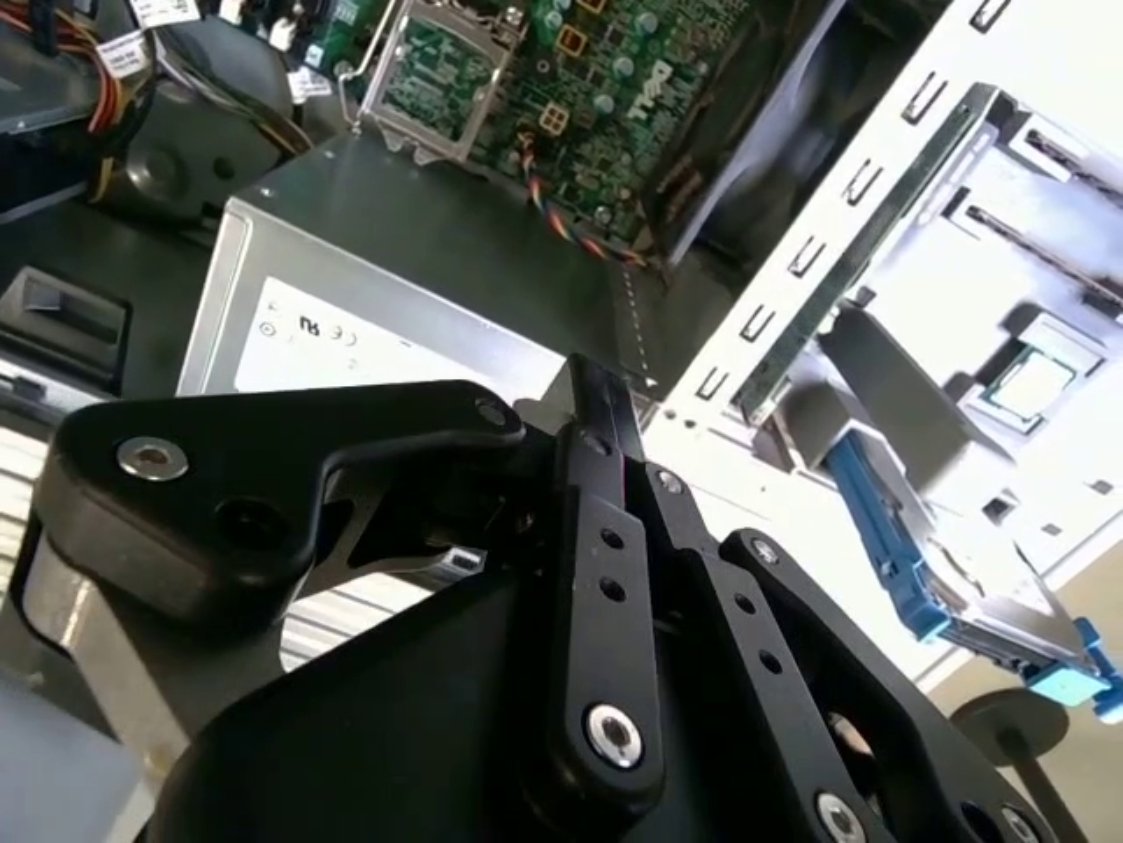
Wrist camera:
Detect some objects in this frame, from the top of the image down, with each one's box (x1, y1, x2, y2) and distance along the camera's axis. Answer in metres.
- green motherboard: [305, 0, 753, 244], 0.308 m
- multicolored wire cable: [519, 133, 649, 267], 0.249 m

